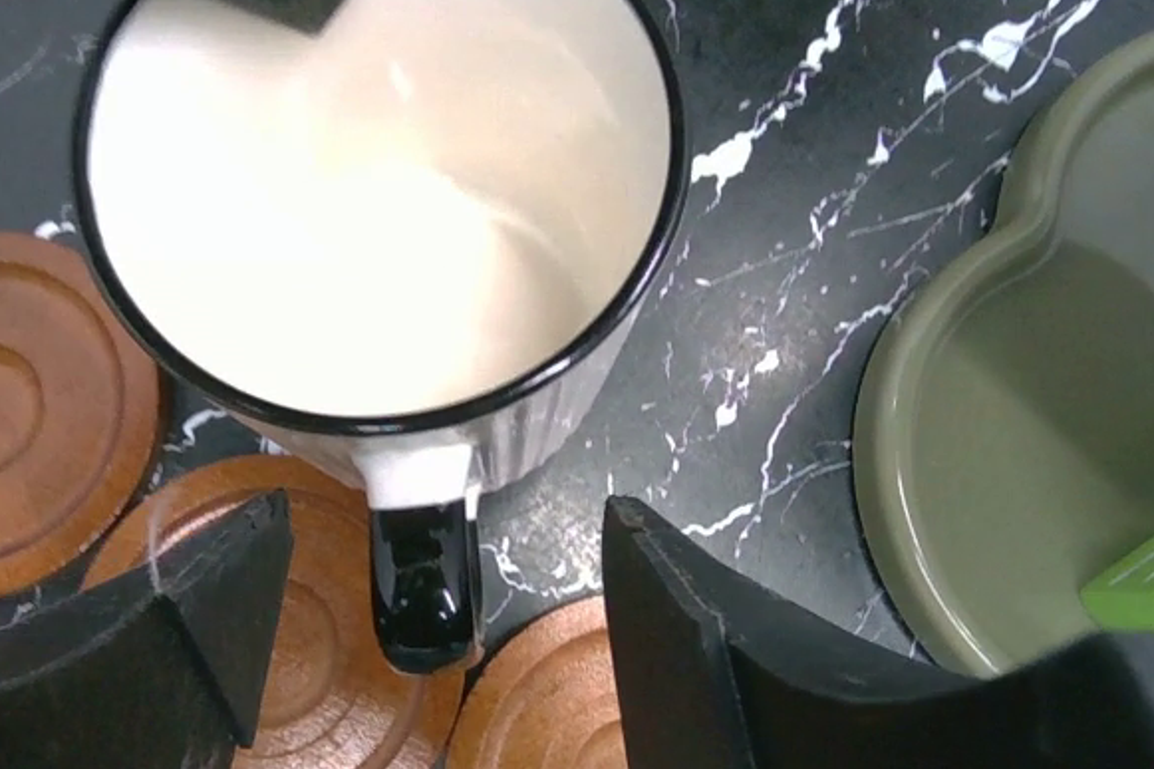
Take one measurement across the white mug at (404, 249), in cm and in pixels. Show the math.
Real size ≈ 8.1 cm
Opposite edges: (215, 398), (665, 45)
Size in pixels = √((665 - 215)² + (398 - 45)²) = 572 px
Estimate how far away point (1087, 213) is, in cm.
27.1
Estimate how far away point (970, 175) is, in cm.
28.1
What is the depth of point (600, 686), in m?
0.24
